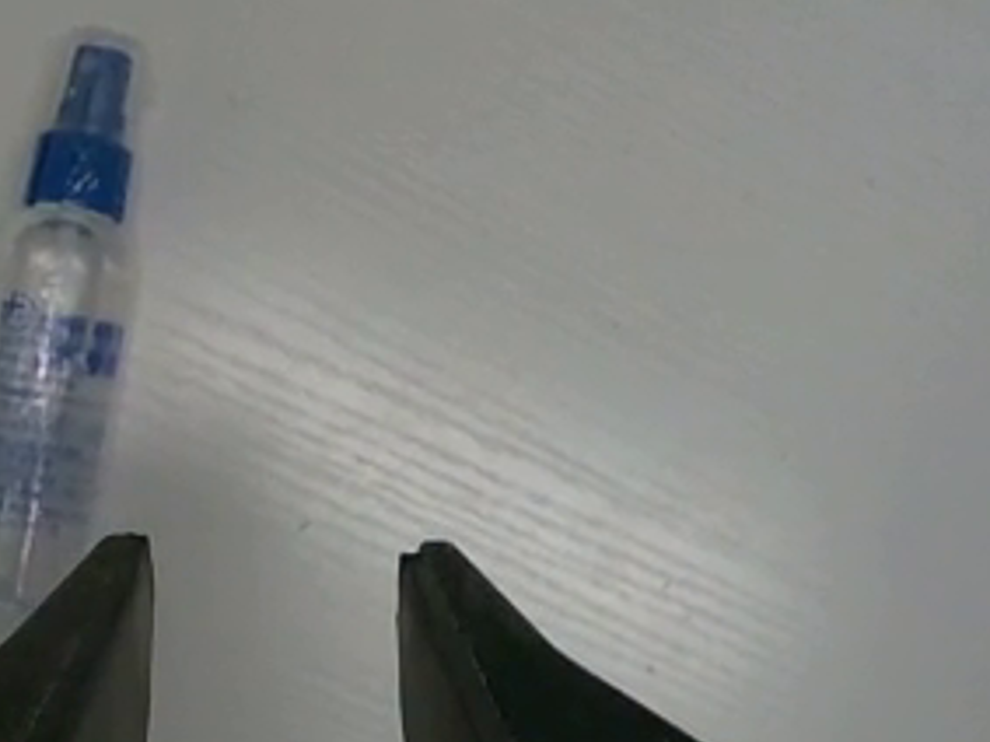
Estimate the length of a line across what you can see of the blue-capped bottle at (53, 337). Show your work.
Actual span: about 12.9 cm
Edge pixels: (4, 610), (107, 38)
Apparent span = sqrt((107 - 4)^2 + (610 - 38)^2) = 581 px
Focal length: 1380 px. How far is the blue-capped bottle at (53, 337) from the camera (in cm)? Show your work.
Distance from the camera = focal length * actual span / apparent span = 1380 * 12.9 / 581 = 30.6 cm
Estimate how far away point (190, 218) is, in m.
0.327
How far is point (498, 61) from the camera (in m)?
0.334
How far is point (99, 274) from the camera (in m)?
0.308
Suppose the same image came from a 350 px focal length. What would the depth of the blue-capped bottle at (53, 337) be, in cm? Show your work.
Distance from the camera = focal length * actual span / apparent span = 350 * 12.9 / 581 = 7.8 cm
